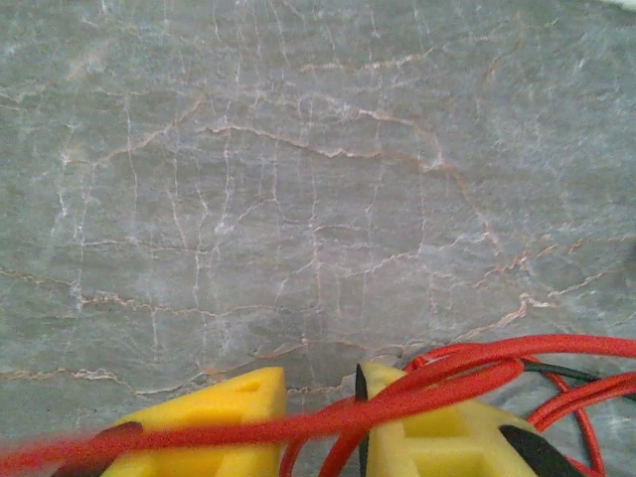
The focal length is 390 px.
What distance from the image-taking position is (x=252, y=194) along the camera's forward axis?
15.8 cm

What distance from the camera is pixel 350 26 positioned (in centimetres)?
18.1

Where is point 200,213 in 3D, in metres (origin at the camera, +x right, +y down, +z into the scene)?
(-0.045, -0.010, 0.155)

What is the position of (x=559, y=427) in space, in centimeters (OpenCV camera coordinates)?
(9.2, 7.0, 14.4)

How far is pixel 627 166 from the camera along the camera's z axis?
173 millimetres

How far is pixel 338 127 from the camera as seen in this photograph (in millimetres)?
168

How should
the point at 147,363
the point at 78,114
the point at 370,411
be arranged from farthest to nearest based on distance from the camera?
the point at 78,114 → the point at 147,363 → the point at 370,411

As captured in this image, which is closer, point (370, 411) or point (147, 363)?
point (370, 411)

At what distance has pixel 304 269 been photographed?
0.152m

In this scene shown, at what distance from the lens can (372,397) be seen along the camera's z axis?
2.90 inches

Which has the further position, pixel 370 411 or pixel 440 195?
pixel 440 195

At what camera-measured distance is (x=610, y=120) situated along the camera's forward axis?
7.01 inches

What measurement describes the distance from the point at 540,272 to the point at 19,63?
0.236 m

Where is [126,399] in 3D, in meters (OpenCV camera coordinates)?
(-0.066, 0.057, 0.137)

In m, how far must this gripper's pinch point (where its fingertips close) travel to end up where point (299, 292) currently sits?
0.059

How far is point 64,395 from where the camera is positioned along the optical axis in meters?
0.136

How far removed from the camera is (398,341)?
148mm

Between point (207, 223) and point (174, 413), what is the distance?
0.312ft

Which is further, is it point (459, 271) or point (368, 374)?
point (459, 271)

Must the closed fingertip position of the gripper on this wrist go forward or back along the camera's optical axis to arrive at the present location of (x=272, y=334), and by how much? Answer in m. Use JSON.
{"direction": "forward", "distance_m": 0.052}

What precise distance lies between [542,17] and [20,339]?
26.6 centimetres

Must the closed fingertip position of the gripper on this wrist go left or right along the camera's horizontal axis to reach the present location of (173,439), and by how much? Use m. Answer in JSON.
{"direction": "left", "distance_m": 0.023}

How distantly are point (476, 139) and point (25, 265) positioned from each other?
7.47 inches

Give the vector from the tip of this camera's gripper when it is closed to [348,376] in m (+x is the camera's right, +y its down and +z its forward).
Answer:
(0.012, 0.016, 0.050)

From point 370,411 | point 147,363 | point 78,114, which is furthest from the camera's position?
point 78,114

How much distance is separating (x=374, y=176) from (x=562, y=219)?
8.2cm

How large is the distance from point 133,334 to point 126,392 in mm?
20
